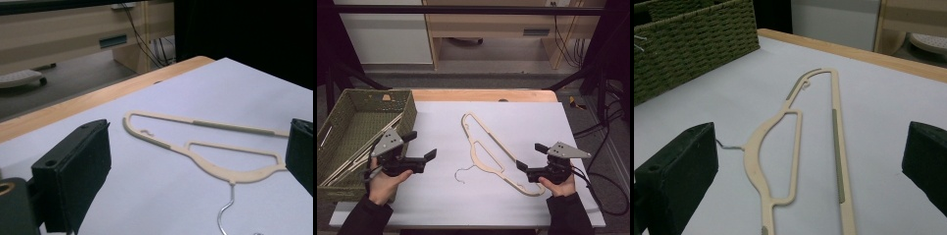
<question>Length of the straight line joining point column 16, row 157 and point column 96, row 172?
A: 22 cm
B: 33 cm
C: 14 cm</question>
<answer>B</answer>
<question>Length of the straight line joining point column 212, row 180 and point column 5, row 164?
A: 31 cm
B: 16 cm</question>
<answer>A</answer>
<question>Length of the straight line joining point column 115, row 23 and point column 33, row 97?
A: 82 cm
B: 53 cm</question>
<answer>A</answer>
<question>Hey, which is nearer the camera, point column 16, row 157 or point column 96, row 172?
A: point column 96, row 172
B: point column 16, row 157</question>
<answer>A</answer>
